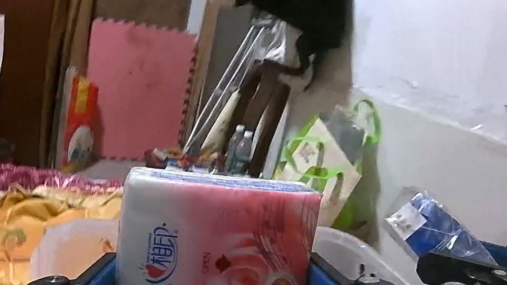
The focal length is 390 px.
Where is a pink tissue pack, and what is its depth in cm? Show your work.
Pixel: (217, 249)
Endpoints: (117, 236), (308, 261)
Size in pixels = √((308 − 117)² + (261 − 236)²) = 193 px
Physical size ≈ 6.9 cm
Distance = focal length × physical size / size in pixels = 390 × 6.9 / 193 = 13.9 cm
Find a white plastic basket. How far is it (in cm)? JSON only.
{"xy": [346, 249], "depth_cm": 35.7}
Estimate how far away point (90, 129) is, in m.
2.462
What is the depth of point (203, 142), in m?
1.855
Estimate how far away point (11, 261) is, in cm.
74.5
